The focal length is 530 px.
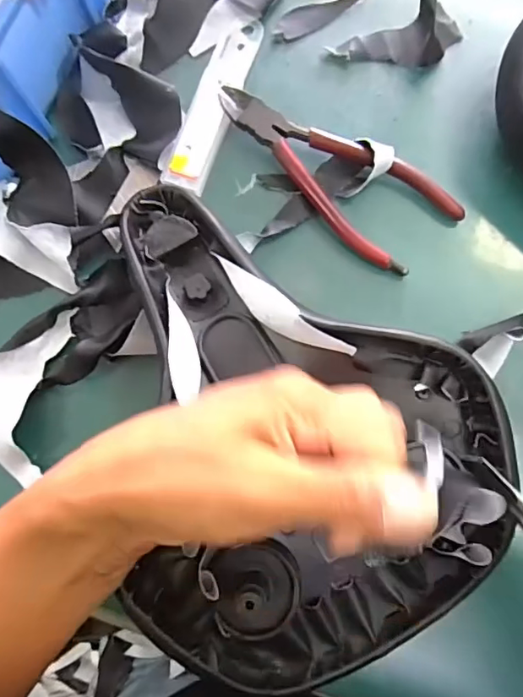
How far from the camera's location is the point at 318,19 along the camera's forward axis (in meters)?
0.342

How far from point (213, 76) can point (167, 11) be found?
5.2 cm

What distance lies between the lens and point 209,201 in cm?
31.5

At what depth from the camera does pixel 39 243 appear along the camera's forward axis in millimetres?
302

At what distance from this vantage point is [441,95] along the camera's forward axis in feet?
1.092

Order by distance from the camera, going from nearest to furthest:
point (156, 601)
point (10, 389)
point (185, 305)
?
1. point (156, 601)
2. point (185, 305)
3. point (10, 389)

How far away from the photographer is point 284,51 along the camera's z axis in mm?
337

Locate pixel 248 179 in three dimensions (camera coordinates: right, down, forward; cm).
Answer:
(-0.8, -10.3, 32.2)

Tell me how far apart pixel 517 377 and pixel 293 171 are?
0.576 feet

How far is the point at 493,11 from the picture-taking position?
1.110 ft

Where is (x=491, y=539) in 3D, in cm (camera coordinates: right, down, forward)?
(10.4, 8.7, 24.1)

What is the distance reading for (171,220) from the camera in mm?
280

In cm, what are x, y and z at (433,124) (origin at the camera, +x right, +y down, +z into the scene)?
(10.9, -14.1, 32.9)

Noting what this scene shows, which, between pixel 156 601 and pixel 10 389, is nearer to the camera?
pixel 156 601

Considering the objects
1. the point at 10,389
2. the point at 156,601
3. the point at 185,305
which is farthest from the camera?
the point at 10,389

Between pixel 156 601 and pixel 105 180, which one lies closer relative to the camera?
pixel 156 601

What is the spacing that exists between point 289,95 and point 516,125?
13.5cm

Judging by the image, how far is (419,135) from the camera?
0.328 meters

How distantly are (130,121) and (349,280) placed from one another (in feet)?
0.558

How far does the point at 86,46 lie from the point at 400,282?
0.234 metres

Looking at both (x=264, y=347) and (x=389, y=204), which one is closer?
(x=264, y=347)

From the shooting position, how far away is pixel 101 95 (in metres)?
0.329

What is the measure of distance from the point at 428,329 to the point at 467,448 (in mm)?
85
